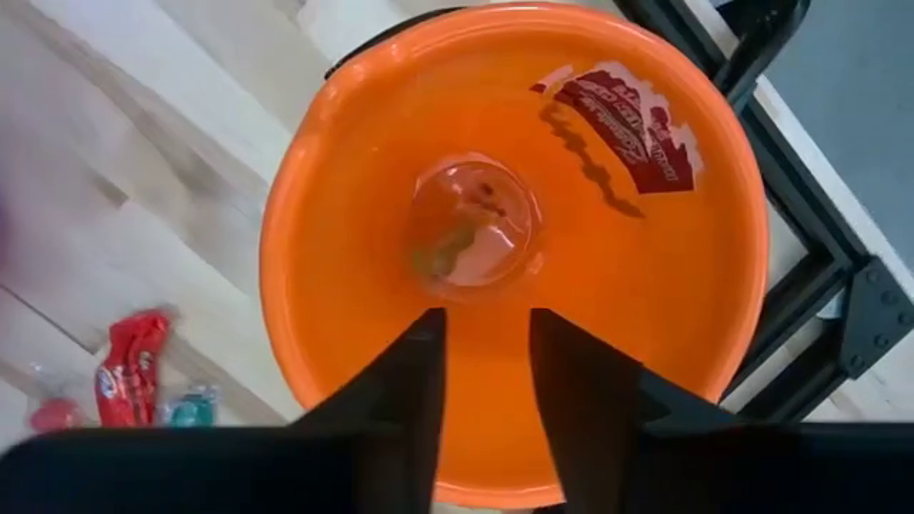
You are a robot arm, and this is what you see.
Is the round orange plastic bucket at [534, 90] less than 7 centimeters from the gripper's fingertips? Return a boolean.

False

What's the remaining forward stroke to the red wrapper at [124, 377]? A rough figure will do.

5 inches in the pointing direction.

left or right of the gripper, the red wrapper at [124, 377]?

My answer: left.

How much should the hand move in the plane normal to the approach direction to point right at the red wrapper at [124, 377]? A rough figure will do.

Shift 8 inches to the left and 4 inches down.

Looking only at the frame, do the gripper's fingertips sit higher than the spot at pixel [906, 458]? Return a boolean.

True.

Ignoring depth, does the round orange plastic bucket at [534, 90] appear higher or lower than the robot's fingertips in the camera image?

The round orange plastic bucket at [534, 90] is higher in the camera image.

